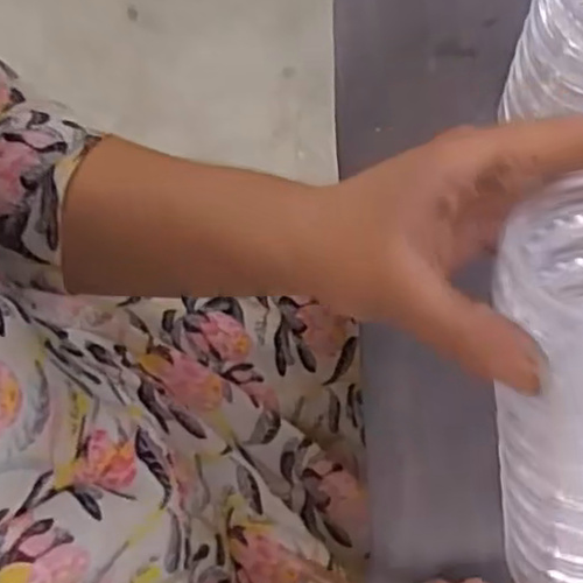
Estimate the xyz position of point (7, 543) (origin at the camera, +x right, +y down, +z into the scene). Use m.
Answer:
(-0.096, 0.086, 0.296)

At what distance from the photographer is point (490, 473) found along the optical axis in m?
0.363

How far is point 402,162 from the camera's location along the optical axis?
9.87 inches

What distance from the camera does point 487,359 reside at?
0.218 meters

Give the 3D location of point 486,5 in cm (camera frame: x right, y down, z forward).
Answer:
(12.5, -18.2, 49.4)

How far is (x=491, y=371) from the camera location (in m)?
0.219

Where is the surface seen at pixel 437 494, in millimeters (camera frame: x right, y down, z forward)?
(68, 92, 370)

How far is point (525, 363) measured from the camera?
21.5 centimetres

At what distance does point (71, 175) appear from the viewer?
0.338m

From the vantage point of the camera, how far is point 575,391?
0.224 metres

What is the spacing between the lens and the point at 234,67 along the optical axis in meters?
1.274

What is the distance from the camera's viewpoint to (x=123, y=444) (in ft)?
1.252
